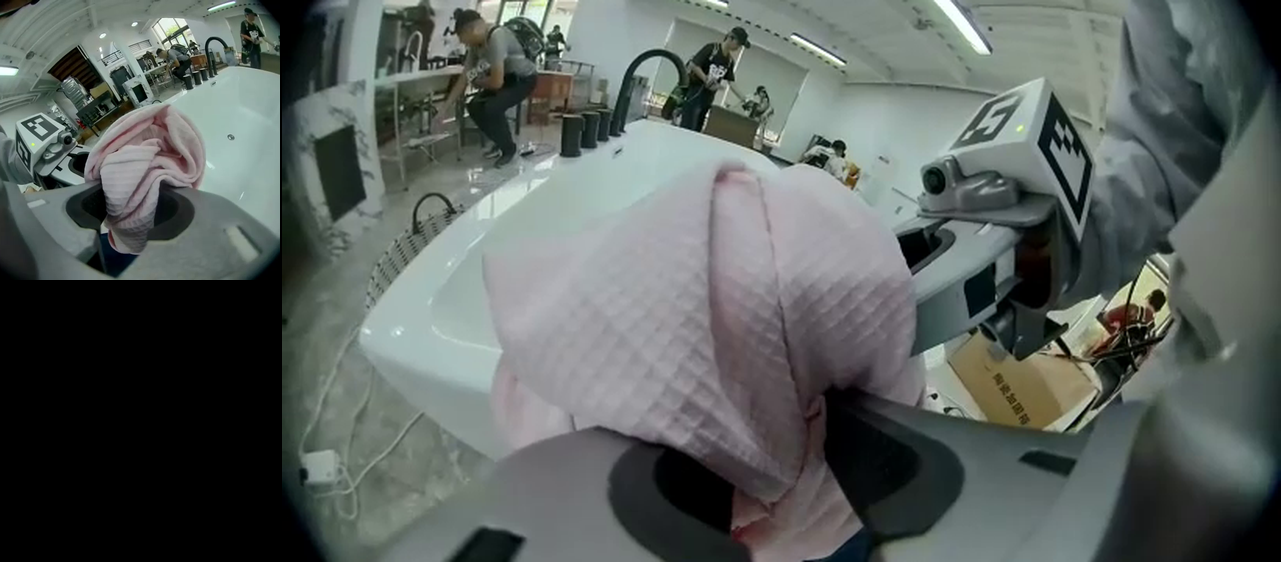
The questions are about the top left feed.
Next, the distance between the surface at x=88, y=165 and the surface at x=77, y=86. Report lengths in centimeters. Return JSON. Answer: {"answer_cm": 300.4}
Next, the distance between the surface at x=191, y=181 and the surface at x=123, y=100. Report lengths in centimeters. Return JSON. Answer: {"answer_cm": 277.4}
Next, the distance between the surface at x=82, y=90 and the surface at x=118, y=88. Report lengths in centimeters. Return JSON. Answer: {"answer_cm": 116.2}
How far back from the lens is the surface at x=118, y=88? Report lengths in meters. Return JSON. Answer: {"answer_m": 2.369}
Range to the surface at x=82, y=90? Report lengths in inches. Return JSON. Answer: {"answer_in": 79.0}
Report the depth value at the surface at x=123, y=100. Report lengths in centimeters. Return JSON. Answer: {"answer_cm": 246.4}
